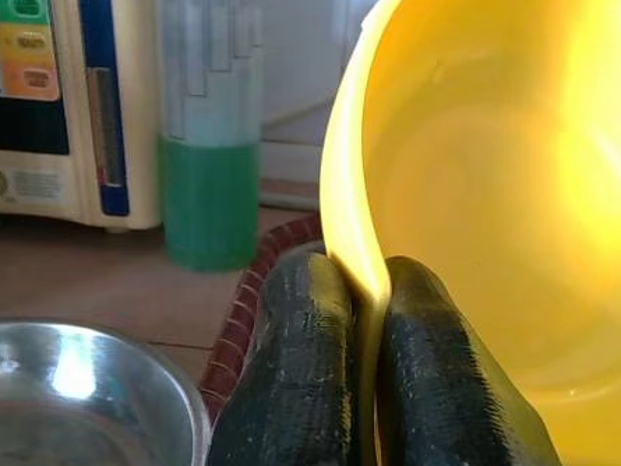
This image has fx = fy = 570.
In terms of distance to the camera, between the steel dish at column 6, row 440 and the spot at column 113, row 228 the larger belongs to the spot at column 113, row 228.
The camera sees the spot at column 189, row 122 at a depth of 31.1 centimeters.
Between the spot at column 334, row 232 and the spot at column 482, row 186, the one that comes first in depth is the spot at column 334, row 232.
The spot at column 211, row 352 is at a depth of 27.6 centimeters.
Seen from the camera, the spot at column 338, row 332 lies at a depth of 7.0 centimeters.
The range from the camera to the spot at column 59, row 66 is 31.0 centimeters.
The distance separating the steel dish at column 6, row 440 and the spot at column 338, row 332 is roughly 19.4 centimeters.
